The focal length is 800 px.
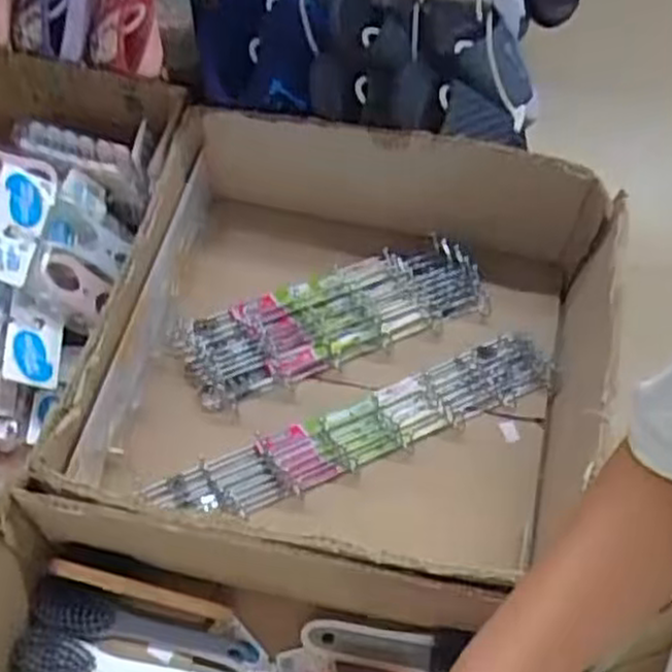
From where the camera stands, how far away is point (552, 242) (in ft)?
2.849

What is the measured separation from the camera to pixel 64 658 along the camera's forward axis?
663mm

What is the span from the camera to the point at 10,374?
758mm

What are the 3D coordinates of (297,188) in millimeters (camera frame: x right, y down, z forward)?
(-42, -163, 924)

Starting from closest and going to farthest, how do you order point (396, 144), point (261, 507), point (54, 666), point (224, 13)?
1. point (54, 666)
2. point (261, 507)
3. point (396, 144)
4. point (224, 13)

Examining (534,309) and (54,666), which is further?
(534,309)

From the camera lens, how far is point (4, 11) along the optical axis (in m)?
0.969

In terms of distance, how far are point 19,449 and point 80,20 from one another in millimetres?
504

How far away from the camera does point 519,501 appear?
0.764m

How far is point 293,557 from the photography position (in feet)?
1.924

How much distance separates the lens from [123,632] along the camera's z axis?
67.7cm

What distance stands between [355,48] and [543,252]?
323mm

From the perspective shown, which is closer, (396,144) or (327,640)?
(327,640)

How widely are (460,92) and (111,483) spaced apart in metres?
0.538

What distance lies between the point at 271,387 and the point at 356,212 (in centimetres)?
24.2

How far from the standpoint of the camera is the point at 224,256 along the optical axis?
0.935 m

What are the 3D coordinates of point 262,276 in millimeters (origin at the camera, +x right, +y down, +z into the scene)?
(-84, -66, 938)

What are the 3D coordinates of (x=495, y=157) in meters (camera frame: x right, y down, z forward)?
(0.156, -0.172, 0.801)

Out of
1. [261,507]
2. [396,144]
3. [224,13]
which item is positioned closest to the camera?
[261,507]

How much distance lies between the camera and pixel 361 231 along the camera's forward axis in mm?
958

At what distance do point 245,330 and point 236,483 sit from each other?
176mm

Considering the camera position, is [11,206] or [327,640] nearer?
[327,640]

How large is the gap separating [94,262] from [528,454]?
47.8cm
